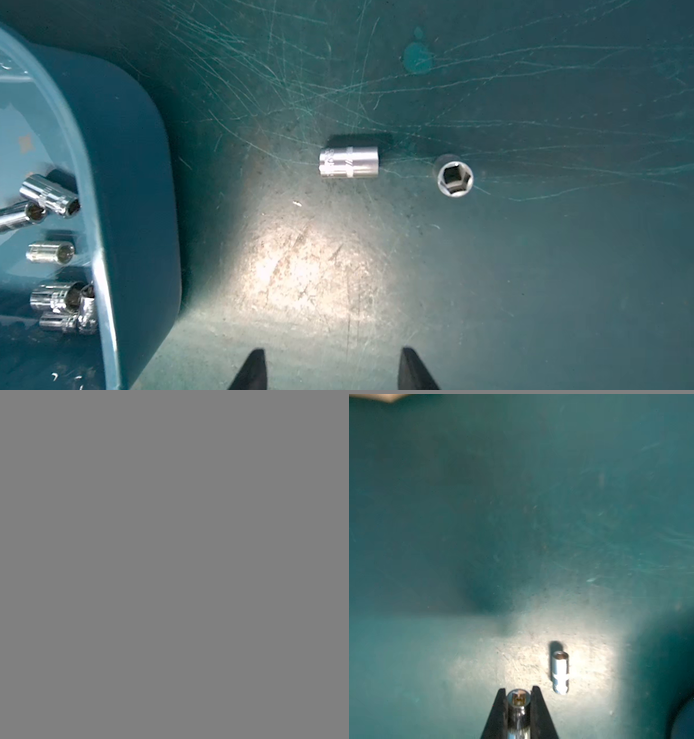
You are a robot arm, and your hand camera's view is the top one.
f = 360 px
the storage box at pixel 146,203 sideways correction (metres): left 0.08
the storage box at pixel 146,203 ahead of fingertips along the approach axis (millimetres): 61
